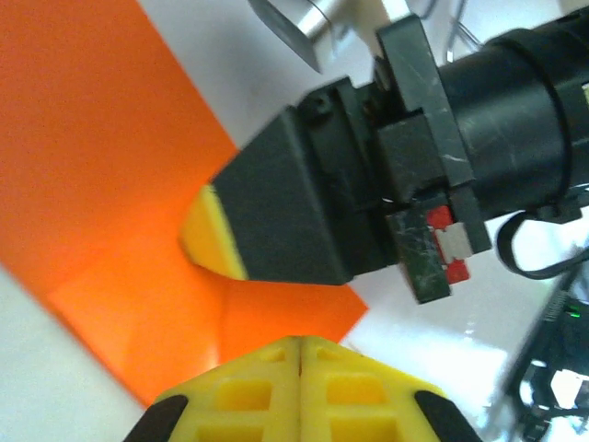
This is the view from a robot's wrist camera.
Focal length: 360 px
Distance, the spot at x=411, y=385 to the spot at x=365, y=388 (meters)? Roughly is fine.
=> Somewhere around 0.01 m.
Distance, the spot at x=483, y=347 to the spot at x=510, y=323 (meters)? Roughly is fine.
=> Somewhere around 0.04 m.
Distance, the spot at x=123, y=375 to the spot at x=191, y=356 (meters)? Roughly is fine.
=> Somewhere around 0.03 m.
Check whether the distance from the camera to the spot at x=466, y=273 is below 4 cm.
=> no
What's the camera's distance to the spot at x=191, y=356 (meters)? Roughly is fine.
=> 0.15 m or so.
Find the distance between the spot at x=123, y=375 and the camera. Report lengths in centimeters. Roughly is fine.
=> Estimated at 14 cm.
